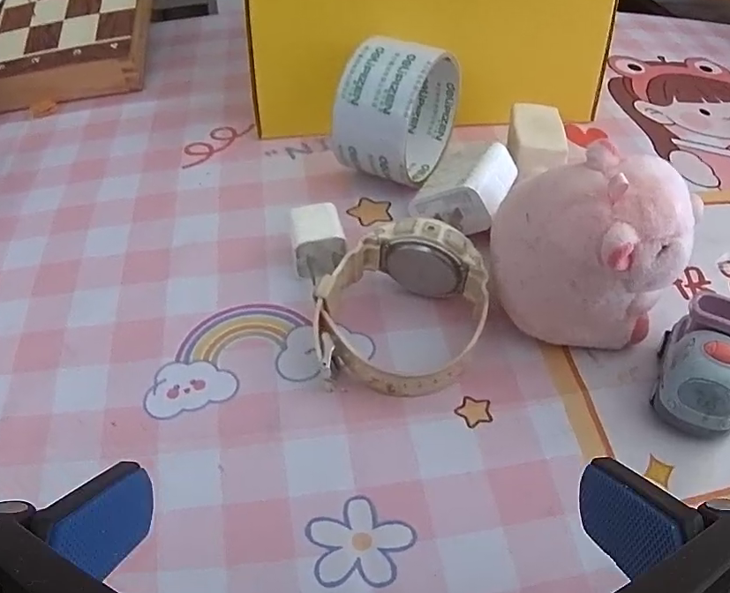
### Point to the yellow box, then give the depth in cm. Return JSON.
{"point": [293, 28], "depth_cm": 37.1}

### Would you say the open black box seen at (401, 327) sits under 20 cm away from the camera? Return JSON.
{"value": null}

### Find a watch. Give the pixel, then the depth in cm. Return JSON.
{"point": [402, 305], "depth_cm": 31.8}

